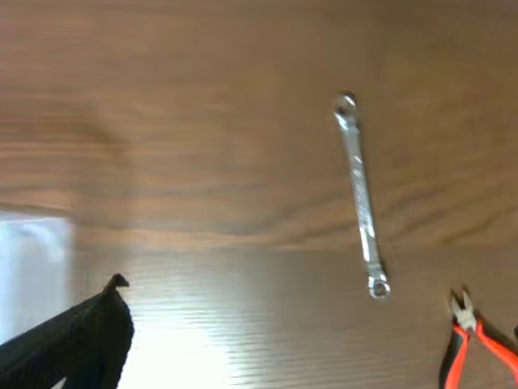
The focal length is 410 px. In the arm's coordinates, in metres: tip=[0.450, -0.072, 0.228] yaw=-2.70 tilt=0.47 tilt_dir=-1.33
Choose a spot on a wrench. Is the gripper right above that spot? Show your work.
Wrench: at (359, 195)
Spot straight below the gripper: (293, 226)
Error right in the image ≈ 0.053 m
Error up in the image ≈ 0.026 m
Image right, in the arm's axes = (cos(yaw), sin(yaw)) = (cos(-2.70), sin(-2.70)) = (-0.904, -0.427)
Image up, in the arm's axes = (-sin(yaw), cos(yaw)) = (0.427, -0.904)
Move = error right × image right + error up × image up = 0.053 × (-0.904, -0.427) + 0.026 × (0.427, -0.904) = (-0.037, -0.046) m
Target = tip + move = (0.450, -0.072) + (-0.037, -0.046) = (0.413, -0.118) m
Length of the move = √((-0.037)² + (-0.046)²) = 0.059 m
Lined up (within 0.02 m)? 0.059 ≥ 0.02, so no
